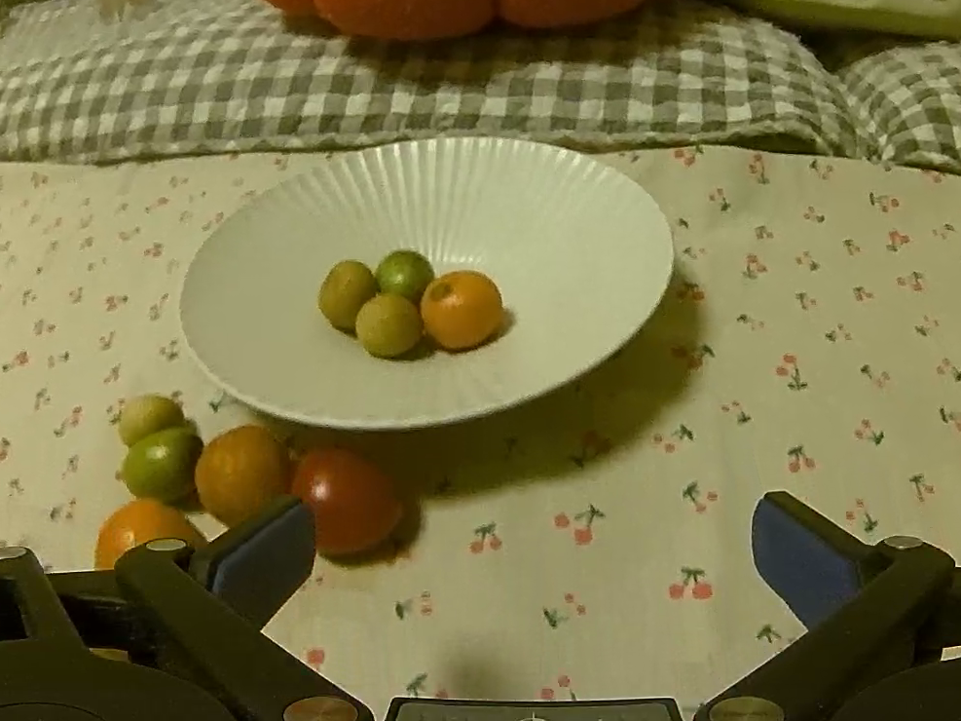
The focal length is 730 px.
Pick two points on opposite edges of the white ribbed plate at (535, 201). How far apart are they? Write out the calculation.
True span ≈ 20.3 cm
Opposite edges: (182, 329), (672, 238)
Apparent span = √((672 - 182)² + (329 - 238)²) = 498 px
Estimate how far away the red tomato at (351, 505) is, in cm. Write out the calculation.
True span ≈ 3.7 cm
Opposite edges: (327, 449), (372, 552)
Apparent span = √((372 - 327)² + (552 - 449)²) = 112 px
Distance = focal length · true span / apparent span = 730 · 3.7 / 112 = 24.1 cm
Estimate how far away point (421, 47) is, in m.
0.471
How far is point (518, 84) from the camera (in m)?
0.448
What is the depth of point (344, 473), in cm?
22.5
